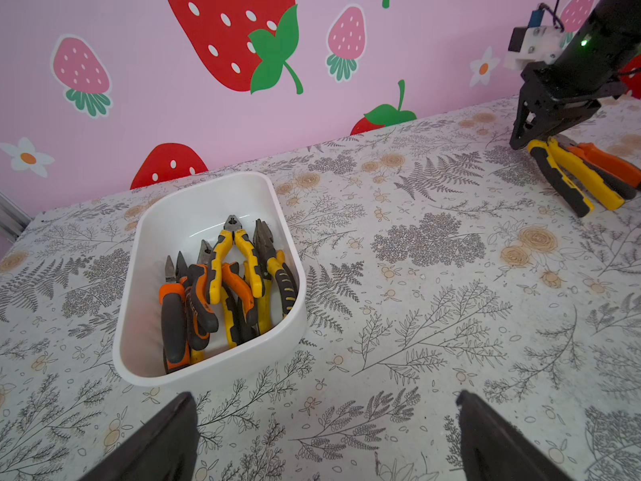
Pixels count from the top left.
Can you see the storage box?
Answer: yes
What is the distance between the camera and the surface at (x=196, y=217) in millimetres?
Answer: 367
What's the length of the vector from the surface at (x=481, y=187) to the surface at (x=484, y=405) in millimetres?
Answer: 352
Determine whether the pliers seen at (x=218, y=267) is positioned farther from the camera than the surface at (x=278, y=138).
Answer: no
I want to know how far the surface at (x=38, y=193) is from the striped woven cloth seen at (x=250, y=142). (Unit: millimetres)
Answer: not in this picture
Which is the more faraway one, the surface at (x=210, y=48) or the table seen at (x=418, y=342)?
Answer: surface at (x=210, y=48)
